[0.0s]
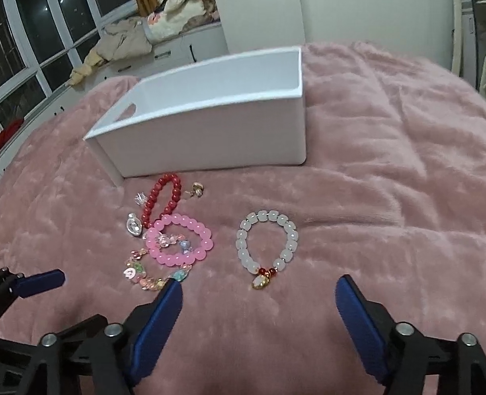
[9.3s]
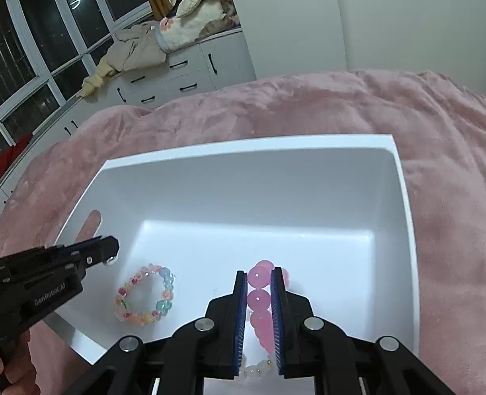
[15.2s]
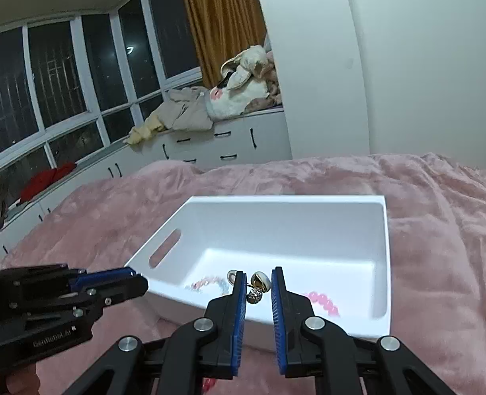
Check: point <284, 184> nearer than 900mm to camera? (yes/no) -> Yes.
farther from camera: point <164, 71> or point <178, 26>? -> In this photo, of point <164, 71> and point <178, 26>, the more distant one is point <164, 71>.
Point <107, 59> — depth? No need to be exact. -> The image puts point <107, 59> at a depth of 2253mm.
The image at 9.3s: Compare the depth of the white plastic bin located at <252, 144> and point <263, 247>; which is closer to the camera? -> Of the white plastic bin located at <252, 144> and point <263, 247>, the lower depth value goes to the white plastic bin located at <252, 144>.
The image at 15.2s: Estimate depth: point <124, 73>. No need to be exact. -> Point <124, 73> is at a depth of 2442mm.
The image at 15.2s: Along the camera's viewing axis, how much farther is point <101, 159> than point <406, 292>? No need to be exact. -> The depth of point <101, 159> exceeds that of point <406, 292> by 1498mm.
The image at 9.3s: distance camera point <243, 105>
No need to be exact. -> The camera sees point <243, 105> at a depth of 412mm.
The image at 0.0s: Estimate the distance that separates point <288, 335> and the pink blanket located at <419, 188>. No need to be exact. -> The vector from point <288, 335> to the pink blanket located at <419, 188> has a length of 195mm.
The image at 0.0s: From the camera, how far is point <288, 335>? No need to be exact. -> From the lens, point <288, 335> is about 155mm away.
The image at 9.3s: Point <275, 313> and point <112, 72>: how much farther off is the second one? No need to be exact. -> Along the viewing axis, point <112, 72> lies beyond point <275, 313> by 1302mm.
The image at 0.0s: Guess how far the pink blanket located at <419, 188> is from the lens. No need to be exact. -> Measured from the camera, the pink blanket located at <419, 188> is 207mm away.
